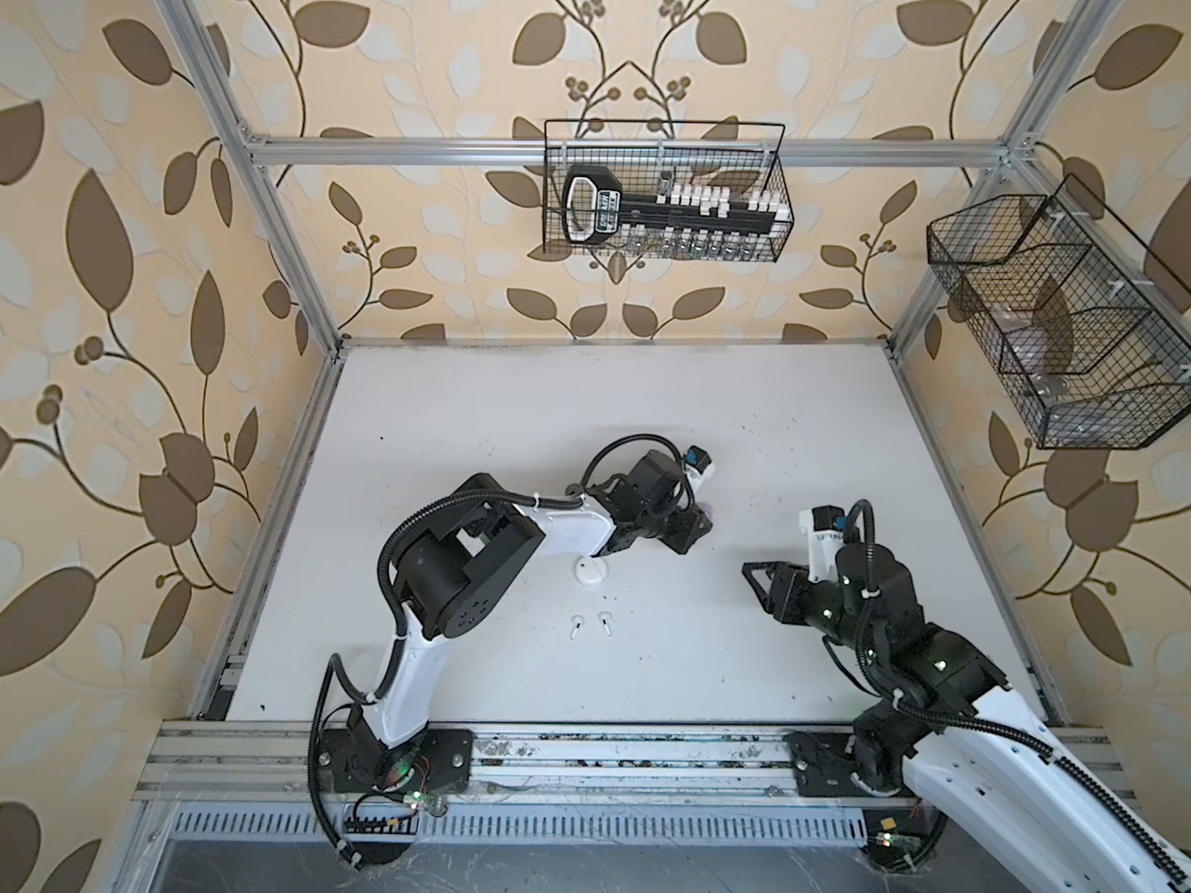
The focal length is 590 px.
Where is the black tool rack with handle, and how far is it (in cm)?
(596, 207), 84.7 cm
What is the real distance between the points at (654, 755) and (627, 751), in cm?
3.5
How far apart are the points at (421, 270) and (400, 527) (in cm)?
74.4
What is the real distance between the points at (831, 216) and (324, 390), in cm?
101.9
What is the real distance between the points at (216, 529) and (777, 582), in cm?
79.5
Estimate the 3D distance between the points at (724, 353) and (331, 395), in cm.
78.7
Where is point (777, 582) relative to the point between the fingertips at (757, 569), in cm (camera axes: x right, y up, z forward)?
-0.2, 0.8, -8.7
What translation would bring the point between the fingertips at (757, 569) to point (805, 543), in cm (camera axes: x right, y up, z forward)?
3.4, 5.3, -8.2
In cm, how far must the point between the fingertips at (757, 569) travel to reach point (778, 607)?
10.8
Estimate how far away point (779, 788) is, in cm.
73.6
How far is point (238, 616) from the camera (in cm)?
92.6
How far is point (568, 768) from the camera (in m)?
0.76
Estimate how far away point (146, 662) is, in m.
0.76
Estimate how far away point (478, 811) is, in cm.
72.2
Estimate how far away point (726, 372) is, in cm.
121.1
